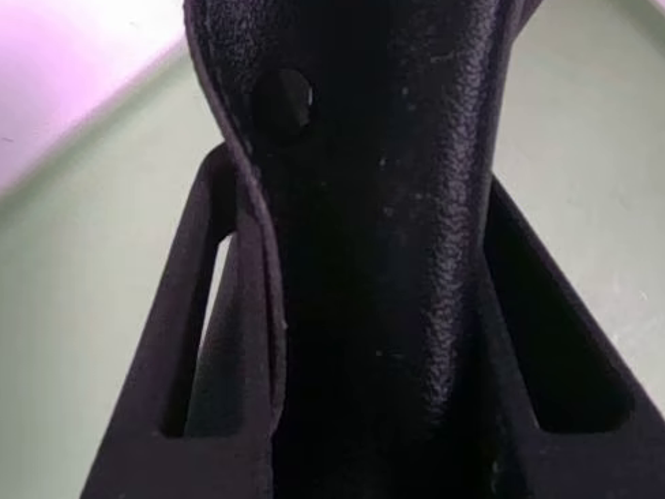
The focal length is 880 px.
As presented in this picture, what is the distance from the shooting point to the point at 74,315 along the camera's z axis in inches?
12.49

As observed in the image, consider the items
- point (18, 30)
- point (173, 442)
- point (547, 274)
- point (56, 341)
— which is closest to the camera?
point (173, 442)

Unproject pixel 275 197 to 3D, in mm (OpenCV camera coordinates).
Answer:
(-6, -6, 94)

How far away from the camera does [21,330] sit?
0.314 m

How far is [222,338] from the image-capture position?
0.094 metres

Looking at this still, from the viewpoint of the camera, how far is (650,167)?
13.92 inches

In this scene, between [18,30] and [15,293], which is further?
[18,30]

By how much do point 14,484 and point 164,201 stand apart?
0.114m

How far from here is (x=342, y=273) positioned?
9.4cm

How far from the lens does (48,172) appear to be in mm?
325

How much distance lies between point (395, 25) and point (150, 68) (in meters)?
0.265

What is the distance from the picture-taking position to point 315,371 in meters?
0.096

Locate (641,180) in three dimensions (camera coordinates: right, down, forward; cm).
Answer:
(12.1, -2.7, 35.2)

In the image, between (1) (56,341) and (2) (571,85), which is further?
(2) (571,85)

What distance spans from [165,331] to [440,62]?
4.0 cm

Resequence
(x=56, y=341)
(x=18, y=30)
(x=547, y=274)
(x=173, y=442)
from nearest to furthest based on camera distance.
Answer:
(x=173, y=442)
(x=547, y=274)
(x=56, y=341)
(x=18, y=30)

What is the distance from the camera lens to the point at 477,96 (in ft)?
0.292

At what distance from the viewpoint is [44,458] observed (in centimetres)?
30.7

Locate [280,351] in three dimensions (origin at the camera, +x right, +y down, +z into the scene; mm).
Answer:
(-6, 11, 94)

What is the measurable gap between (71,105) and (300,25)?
0.264 m
